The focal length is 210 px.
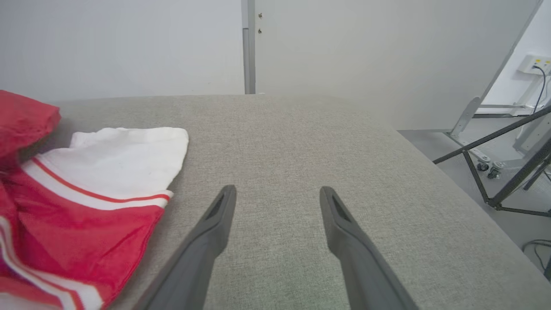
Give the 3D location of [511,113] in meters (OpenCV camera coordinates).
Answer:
(1.429, -0.245, 1.203)

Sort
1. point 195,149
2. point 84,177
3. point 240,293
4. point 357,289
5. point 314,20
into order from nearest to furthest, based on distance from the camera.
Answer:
point 357,289, point 240,293, point 84,177, point 195,149, point 314,20

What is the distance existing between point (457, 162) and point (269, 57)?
0.949 meters

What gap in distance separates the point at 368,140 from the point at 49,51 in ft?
2.451

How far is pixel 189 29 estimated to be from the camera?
1.719ft

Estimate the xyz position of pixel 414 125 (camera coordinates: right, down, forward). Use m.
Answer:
(0.612, -0.124, 0.915)

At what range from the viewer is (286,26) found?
59.3 centimetres

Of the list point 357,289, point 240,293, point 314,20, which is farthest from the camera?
point 314,20

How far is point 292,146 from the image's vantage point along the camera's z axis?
0.894 ft

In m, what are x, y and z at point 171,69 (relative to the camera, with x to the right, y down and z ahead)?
(-0.282, -0.230, 0.572)

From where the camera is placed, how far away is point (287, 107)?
372 millimetres

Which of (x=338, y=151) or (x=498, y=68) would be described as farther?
(x=498, y=68)

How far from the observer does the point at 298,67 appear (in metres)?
0.673

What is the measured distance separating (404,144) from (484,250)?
17.3 centimetres

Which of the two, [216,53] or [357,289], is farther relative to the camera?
[216,53]

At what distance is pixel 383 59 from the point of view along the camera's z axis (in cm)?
70.1

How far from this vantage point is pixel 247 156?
247mm

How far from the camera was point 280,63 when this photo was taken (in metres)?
0.657

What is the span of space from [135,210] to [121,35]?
549 millimetres

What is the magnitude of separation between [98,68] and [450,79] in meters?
1.160

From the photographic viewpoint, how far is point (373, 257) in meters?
0.068

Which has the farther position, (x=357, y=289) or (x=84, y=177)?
(x=84, y=177)

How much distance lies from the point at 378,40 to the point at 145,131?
2.340ft
